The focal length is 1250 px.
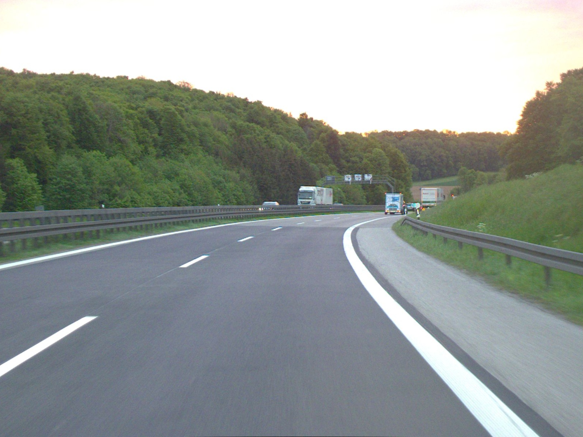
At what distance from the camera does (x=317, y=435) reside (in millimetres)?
8129

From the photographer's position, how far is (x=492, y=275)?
24.8m

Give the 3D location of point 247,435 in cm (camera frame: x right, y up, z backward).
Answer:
(-28, -140, -810)

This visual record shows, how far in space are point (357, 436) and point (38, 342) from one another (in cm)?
585

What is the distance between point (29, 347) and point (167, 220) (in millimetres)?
43428

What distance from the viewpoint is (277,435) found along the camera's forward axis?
8125 mm

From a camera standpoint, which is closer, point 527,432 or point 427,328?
point 527,432

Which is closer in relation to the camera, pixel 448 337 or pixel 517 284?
pixel 448 337

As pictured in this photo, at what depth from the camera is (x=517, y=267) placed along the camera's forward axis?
929 inches

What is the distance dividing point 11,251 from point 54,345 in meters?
19.8

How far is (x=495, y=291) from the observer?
2070cm

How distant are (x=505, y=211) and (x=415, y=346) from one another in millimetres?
39255

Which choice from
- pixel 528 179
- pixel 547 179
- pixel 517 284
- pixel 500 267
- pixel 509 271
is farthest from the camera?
pixel 528 179

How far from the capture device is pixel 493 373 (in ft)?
36.3

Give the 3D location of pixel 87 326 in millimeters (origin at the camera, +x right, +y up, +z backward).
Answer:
(-2409, -1269, -14758)

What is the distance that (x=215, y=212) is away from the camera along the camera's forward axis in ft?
237

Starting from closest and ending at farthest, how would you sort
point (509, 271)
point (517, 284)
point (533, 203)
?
point (517, 284)
point (509, 271)
point (533, 203)

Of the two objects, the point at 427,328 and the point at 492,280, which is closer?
the point at 427,328

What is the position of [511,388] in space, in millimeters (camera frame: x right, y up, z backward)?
(1792, -1372, -10162)

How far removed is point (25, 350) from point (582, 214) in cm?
2511

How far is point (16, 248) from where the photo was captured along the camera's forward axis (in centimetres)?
3278

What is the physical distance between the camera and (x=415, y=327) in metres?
15.1

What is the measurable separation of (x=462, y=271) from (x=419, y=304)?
8.14 metres
